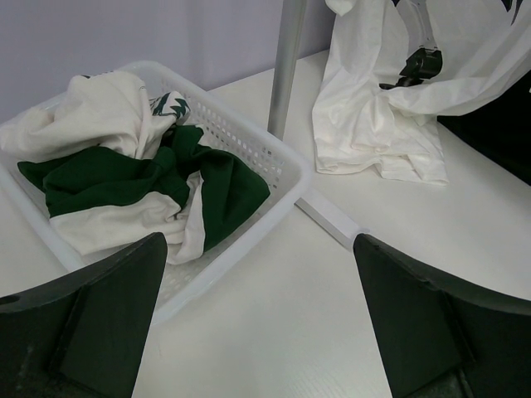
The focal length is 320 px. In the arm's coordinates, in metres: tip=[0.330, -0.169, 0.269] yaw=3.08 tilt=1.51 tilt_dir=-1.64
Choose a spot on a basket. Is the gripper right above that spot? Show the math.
Basket: pixel (286, 172)
Where the gripper would land: (259, 360)
Error right in the picture ≈ 0.030 m
Error up in the picture ≈ 0.196 m
Picture right, in the arm's axes = (cos(yaw), sin(yaw)) = (cos(3.08), sin(3.08)) = (-0.998, 0.062)
Picture up, in the arm's axes = (-sin(yaw), cos(yaw)) = (-0.062, -0.998)
Move = error right × picture right + error up × picture up = 0.030 × (-0.998, 0.062) + 0.196 × (-0.062, -0.998) = (-0.042, -0.194) m
New position = tip + move = (0.330, -0.169) + (-0.042, -0.194) = (0.288, -0.363) m
Length of the move = √((-0.042)² + (-0.194)²) = 0.198 m
Lined up (within 0.02 m)? 0.198 ≥ 0.02, so no
